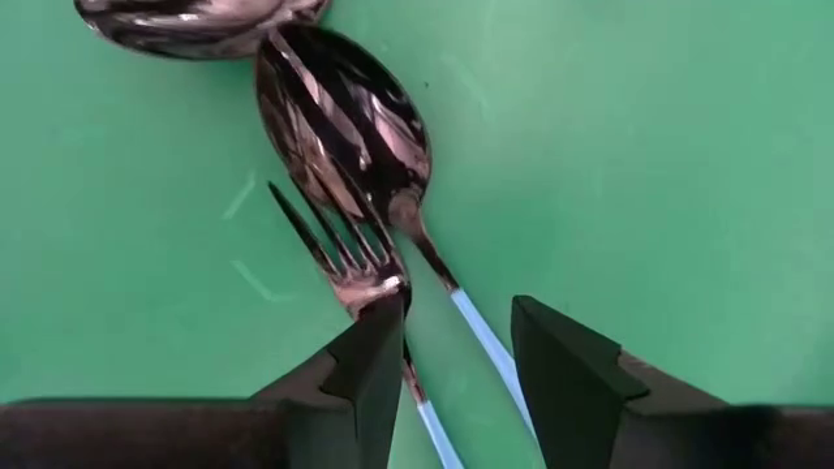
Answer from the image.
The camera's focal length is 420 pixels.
Question: The spoon at pixel (342, 124) is the target. How far do I shift sideways and vertically to align? Reply in plain English.
Answer: Adjust 33 millimetres left and 43 millimetres up.

Question: distance from fingertips to the fork at pixel (342, 254)? Reply in plain English.
Answer: That's about 48 millimetres.

Question: How far forward of the tool tip is the spoon at pixel (342, 124), along the tool axis? Reply in plain English.
Answer: 28 millimetres from the fingertips.

